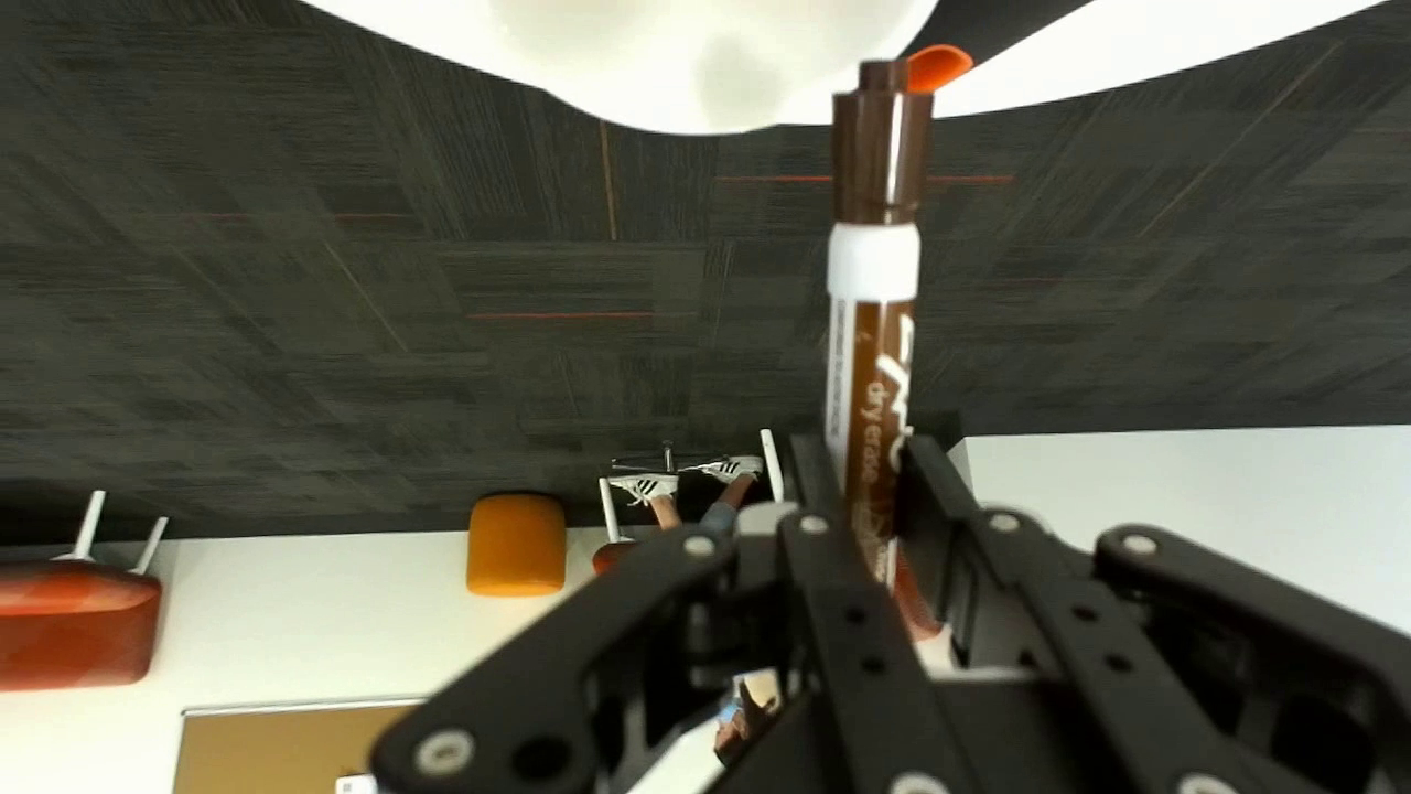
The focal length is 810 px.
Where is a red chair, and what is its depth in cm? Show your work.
Pixel: (74, 622)
Endpoints: (82, 524), (82, 687)
Size in the image = 687 - 524 = 163 px
True size ≈ 79.6 cm
Depth = focal length * true size / size in the image = 810 * 79.6 / 163 = 395.6 cm
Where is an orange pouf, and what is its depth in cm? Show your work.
Pixel: (515, 546)
Endpoints: (467, 544), (566, 544)
Size in the image = 566 - 467 = 99 px
True size ≈ 50.2 cm
Depth = focal length * true size / size in the image = 810 * 50.2 / 99 = 410.7 cm
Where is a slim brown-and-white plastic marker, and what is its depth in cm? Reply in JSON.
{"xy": [873, 298], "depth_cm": 15.7}
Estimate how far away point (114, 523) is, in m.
4.218
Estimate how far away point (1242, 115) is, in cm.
169.4
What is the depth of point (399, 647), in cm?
432.4
